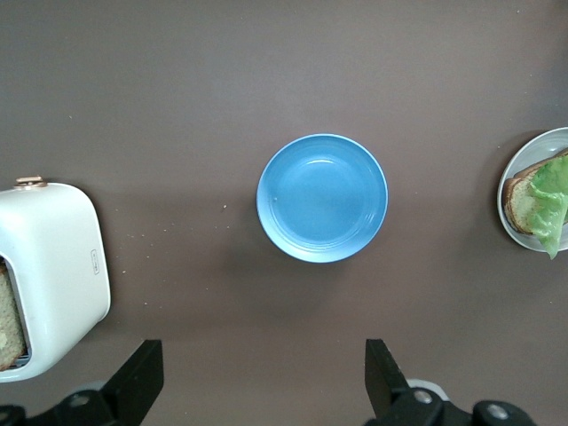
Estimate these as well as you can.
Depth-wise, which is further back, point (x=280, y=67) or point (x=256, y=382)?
point (x=256, y=382)
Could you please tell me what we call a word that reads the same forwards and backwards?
A palindrome
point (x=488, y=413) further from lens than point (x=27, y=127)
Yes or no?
No.
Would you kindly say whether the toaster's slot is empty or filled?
The toaster's slot is filled with bread.
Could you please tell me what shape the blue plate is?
The blue plate is round.
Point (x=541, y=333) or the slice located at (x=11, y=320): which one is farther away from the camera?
point (x=541, y=333)
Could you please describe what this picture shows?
A blue plate sits empty in the middle of a brownish-grey surface with a few crumbs, with a white toaster holding bread on the left, a light plate with bread and lettuce on the right, and black gripper parts along the bottom edge.
